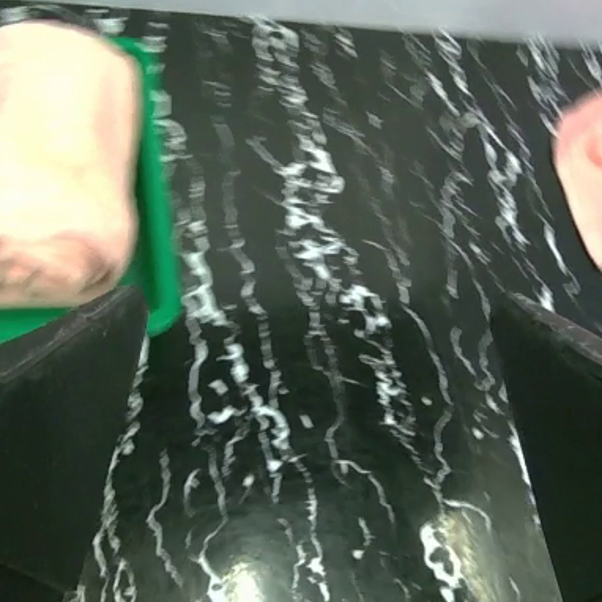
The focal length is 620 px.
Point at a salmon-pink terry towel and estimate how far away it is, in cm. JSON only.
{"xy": [24, 155], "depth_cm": 37.5}
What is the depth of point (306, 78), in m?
0.619
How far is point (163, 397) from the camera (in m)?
0.427
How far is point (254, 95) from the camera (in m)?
0.587
